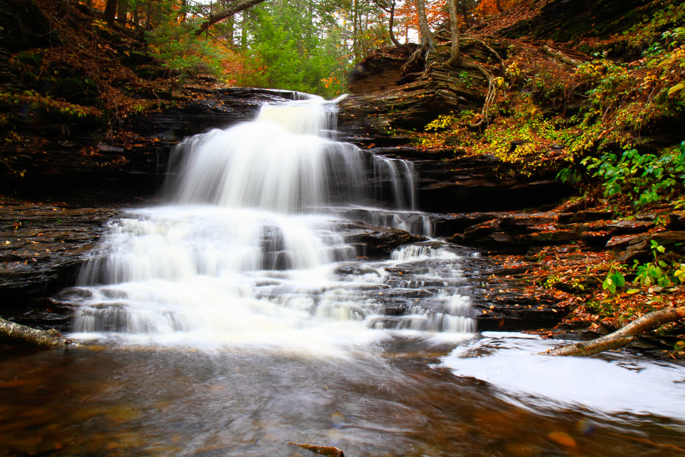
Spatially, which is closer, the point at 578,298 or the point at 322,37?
the point at 578,298

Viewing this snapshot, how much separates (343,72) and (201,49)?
1548 centimetres

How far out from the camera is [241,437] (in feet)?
7.66

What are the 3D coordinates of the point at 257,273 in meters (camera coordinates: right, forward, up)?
(-1.69, 6.63, -0.90)

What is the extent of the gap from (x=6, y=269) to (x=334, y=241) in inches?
215

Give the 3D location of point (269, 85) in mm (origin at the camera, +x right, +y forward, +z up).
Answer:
(-4564, 21016, 9003)

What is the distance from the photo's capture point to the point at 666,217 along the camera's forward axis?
17.3 feet

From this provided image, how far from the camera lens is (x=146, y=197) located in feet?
33.1

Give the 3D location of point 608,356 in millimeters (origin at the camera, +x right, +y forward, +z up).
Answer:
(3155, 3965, -1516)

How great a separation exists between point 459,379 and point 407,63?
1551cm

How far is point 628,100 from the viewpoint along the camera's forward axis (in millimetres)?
8398

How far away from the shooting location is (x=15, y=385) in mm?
2902

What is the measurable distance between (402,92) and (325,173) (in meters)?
5.16

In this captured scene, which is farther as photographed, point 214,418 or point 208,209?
point 208,209

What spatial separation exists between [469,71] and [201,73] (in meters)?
11.1

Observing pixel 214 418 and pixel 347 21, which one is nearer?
pixel 214 418

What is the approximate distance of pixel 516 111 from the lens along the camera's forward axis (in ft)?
37.1

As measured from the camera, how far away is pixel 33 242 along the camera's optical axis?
5559mm

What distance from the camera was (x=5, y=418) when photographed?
235 cm

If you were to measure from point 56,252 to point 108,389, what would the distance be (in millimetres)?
3816

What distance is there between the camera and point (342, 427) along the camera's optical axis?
2.52m

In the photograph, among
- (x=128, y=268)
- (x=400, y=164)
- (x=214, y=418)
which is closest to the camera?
(x=214, y=418)

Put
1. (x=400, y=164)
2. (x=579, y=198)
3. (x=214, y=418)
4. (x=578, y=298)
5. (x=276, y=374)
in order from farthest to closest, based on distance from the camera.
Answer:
1. (x=400, y=164)
2. (x=579, y=198)
3. (x=578, y=298)
4. (x=276, y=374)
5. (x=214, y=418)
